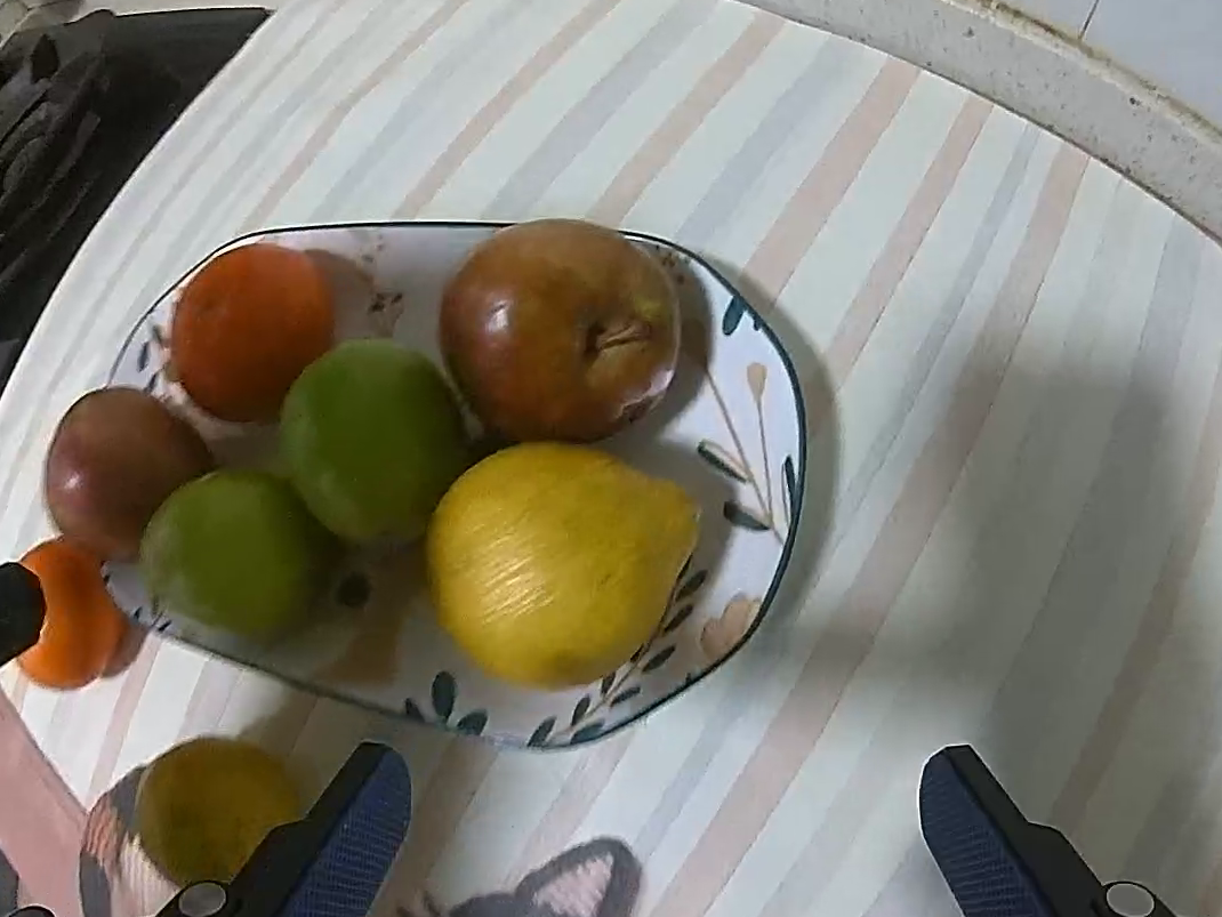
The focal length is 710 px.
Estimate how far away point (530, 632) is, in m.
0.16
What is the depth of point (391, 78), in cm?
26.5
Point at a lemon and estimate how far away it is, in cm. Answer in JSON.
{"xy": [555, 549], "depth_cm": 15.2}
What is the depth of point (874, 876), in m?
0.20
